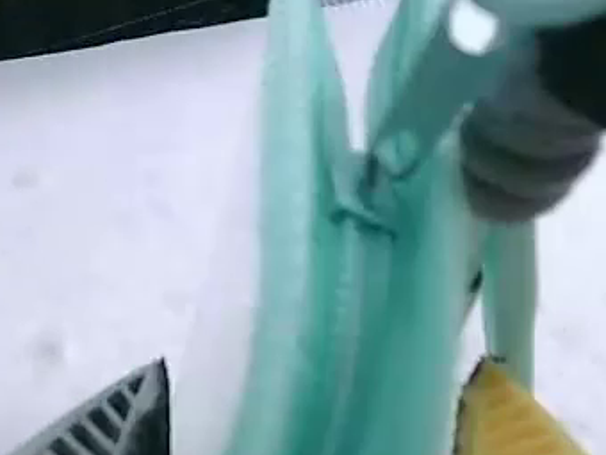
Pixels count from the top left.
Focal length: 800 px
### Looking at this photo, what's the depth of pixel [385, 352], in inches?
roughly 5.2 in

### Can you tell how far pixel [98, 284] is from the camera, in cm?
roughly 34.8 cm

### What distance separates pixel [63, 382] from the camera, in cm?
roughly 30.6 cm

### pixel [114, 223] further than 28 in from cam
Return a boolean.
false

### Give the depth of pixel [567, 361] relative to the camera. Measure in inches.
roughly 13.4 in

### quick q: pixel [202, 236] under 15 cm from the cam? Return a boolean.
false

